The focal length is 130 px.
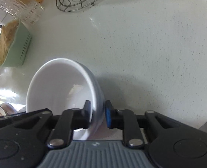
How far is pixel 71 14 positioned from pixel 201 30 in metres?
0.26

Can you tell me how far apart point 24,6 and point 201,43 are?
0.41 meters

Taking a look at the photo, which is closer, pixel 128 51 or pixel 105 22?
pixel 128 51

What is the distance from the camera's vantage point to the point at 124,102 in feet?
0.60

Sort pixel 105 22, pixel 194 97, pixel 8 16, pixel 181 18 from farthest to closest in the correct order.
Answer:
1. pixel 8 16
2. pixel 105 22
3. pixel 181 18
4. pixel 194 97

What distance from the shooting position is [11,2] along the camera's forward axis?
0.25 m

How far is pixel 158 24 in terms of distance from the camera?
180mm

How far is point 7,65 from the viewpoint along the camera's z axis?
25.9cm

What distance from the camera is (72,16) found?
0.855 feet

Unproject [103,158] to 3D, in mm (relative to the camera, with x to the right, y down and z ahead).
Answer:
(1, 31, 49)

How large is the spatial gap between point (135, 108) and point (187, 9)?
175mm

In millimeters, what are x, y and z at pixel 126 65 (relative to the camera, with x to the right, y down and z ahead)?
(33, -26, 191)

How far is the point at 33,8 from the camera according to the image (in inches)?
11.54

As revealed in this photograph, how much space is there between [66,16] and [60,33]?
43 millimetres

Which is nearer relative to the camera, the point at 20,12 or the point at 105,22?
the point at 105,22

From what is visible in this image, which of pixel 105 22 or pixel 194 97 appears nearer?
pixel 194 97

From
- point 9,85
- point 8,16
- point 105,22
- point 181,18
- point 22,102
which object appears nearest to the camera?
point 181,18

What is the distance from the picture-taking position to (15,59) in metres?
0.27

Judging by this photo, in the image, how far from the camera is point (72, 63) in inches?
5.45

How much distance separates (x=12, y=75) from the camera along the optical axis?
1.063ft

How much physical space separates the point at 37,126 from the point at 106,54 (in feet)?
0.53

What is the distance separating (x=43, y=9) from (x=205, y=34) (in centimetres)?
39.9

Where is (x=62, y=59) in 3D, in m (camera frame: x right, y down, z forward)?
(-0.046, -0.027, 0.144)
